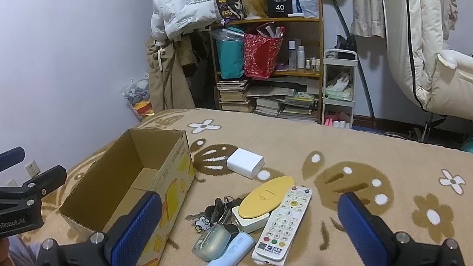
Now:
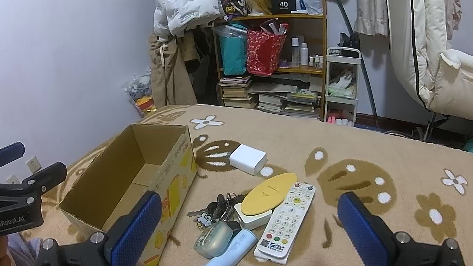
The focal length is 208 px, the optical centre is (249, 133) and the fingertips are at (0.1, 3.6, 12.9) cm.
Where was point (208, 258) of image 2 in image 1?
[206, 261]
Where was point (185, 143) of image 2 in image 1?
[183, 147]
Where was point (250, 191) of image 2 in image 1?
[247, 195]
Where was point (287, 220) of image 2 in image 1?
[284, 223]
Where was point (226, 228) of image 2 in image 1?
[224, 232]
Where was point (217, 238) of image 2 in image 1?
[215, 241]
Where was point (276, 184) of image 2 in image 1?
[273, 187]
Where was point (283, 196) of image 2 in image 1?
[280, 200]
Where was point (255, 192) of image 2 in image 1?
[253, 196]
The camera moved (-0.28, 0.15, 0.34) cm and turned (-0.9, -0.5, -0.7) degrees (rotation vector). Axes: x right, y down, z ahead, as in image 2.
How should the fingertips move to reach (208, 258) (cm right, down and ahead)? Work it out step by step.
Same point in image 1: (206, 261)
Lens distortion: too large to triangulate
Estimated depth ≈ 25.7 cm
Right of the camera ≈ -6.0 cm
Down from the camera ≈ 18.1 cm
From the fingertips = (right, down, depth) − fingertips = (-6.0, 18.1, 25.7) − (0.1, 3.6, 12.9) = (-6.1, 14.5, 12.8) cm
Between the fingers? no
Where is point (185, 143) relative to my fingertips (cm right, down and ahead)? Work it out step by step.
Same point in image 1: (183, 147)
Lens distortion: small
With the camera's turn undone = (183, 147) rotated by (0.9, 0.5, 0.7) degrees = (185, 143)
Disparity in x = 185 − 185 = 0 px, too small to triangulate
Estimated depth ≈ 36.9 cm
Right of the camera ≈ -11.7 cm
Down from the camera ≈ 1.8 cm
From the fingertips = (right, down, depth) − fingertips = (-11.7, 1.8, 36.9) − (0.1, 3.6, 12.9) = (-11.8, -1.8, 24.0) cm
Between the fingers? no
